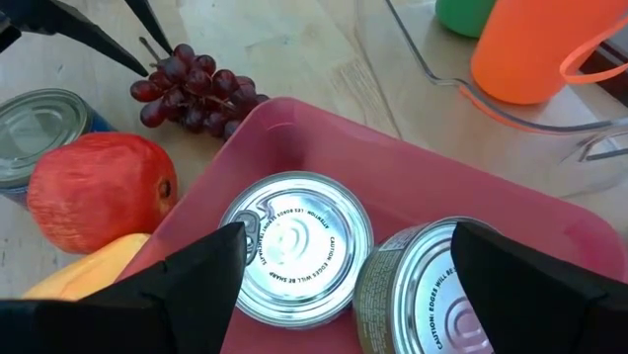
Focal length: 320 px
Which one's nearer, the spot at column 435, row 76 or the spot at column 474, row 306? spot at column 474, row 306
I want to know how far the spot at column 174, row 173 is from the spot at column 474, row 306. Use cm. A rough figure will do. 19
Can you see whether the spot at column 117, row 309 or the spot at column 174, row 173 is farther from the camera? spot at column 174, row 173
